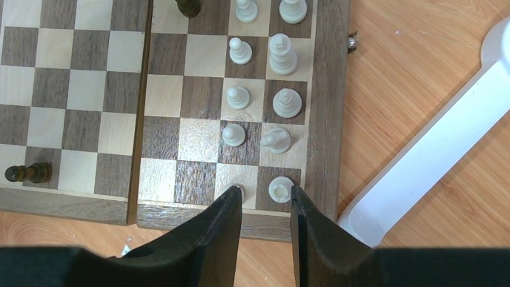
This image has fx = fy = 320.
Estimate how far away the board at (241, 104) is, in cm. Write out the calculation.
Real size: about 14.2 cm
Endpoints: (145, 98), (341, 111)
Apparent size = sqrt((341 - 145)^2 + (111 - 98)^2) = 196 px
Depth = focal length * real size / apparent size = 320 * 14.2 / 196 = 23.2 cm
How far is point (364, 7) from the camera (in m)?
0.246
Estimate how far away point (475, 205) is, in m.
0.234
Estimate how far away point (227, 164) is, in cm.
22.7
